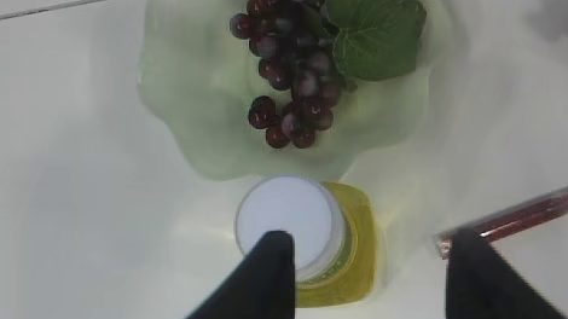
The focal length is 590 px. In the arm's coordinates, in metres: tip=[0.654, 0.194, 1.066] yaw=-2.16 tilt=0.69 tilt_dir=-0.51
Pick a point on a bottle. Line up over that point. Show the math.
Bottle: pixel (326, 218)
Going straight down, the gripper lands at: (391, 300)
Gap right in the image ≈ -0.022 m
Gap up in the image ≈ 0.025 m
Image right, in the arm's axes = (cos(yaw), sin(yaw)) = (cos(-2.16), sin(-2.16)) = (-0.556, -0.831)
Image up, in the arm's axes = (-sin(yaw), cos(yaw)) = (0.831, -0.556)
Move = gap right · image right + gap up · image up = -0.022 · (-0.556, -0.831) + 0.025 · (0.831, -0.556) = (0.033, 0.004) m
New position = tip + move = (0.654, 0.194) + (0.033, 0.004) = (0.687, 0.198) m
Distance to move = √(0.033² + 0.004²) = 0.033 m
Lined up before the move (within 0.02 m)? 0.033 ≥ 0.02, so no
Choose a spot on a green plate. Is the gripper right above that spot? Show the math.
Green plate: pixel (201, 82)
Going straight down, the gripper lands at: (391, 300)
Gap right in the image ≈ -0.144 m
Gap up in the image ≈ 0.155 m
Image right, in the arm's axes = (cos(yaw), sin(yaw)) = (cos(-2.16), sin(-2.16)) = (-0.556, -0.831)
Image up, in the arm's axes = (-sin(yaw), cos(yaw)) = (0.831, -0.556)
Move = gap right · image right + gap up · image up = -0.144 · (-0.556, -0.831) + 0.155 · (0.831, -0.556) = (0.209, 0.033) m
New position = tip + move = (0.654, 0.194) + (0.209, 0.033) = (0.863, 0.227) m
Distance to move = √(0.209² + 0.033²) = 0.212 m
Lined up (within 0.02 m)? 0.212 ≥ 0.02, so no
